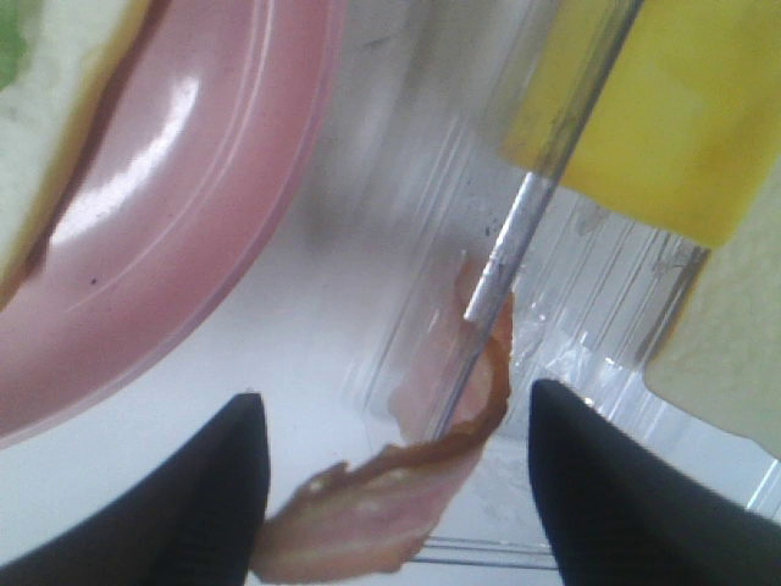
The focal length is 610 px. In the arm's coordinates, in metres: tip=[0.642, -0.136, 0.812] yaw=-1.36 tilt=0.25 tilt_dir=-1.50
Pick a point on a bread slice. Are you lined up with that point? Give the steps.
Bread slice: pixel (77, 39)
Where the gripper would land: (330, 290)
Offset right in the picture ≈ -0.053 m
Offset up in the picture ≈ 0.070 m
Picture right, in the arm's axes = (cos(yaw), sin(yaw)) = (cos(-1.36), sin(-1.36)) = (0.209, -0.978)
Picture up, in the arm's axes = (-sin(yaw), cos(yaw)) = (0.978, 0.209)
Move = offset right * picture right + offset up * picture up = -0.053 * (0.209, -0.978) + 0.070 * (0.978, 0.209) = (0.057, 0.066) m
New position = tip + move = (0.642, -0.136) + (0.057, 0.066) = (0.699, -0.070) m
Distance to move = sqrt(0.057^2 + 0.066^2) = 0.087 m
Lined up (within 0.02 m)? 0.087 >= 0.02, so no
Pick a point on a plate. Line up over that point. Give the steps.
Plate: pixel (183, 186)
Where the gripper would land: (330, 290)
Offset right in the picture ≈ -0.037 m
Offset up in the picture ≈ 0.037 m
Picture right, in the arm's axes = (cos(yaw), sin(yaw)) = (cos(-1.36), sin(-1.36)) = (0.209, -0.978)
Picture up, in the arm's axes = (-sin(yaw), cos(yaw)) = (0.978, 0.209)
Move = offset right * picture right + offset up * picture up = -0.037 * (0.209, -0.978) + 0.037 * (0.978, 0.209) = (0.028, 0.044) m
New position = tip + move = (0.642, -0.136) + (0.028, 0.044) = (0.670, -0.092) m
Distance to move = sqrt(0.028^2 + 0.044^2) = 0.052 m
Lined up to begin with (within 0.02 m)? 0.052 >= 0.02, so no
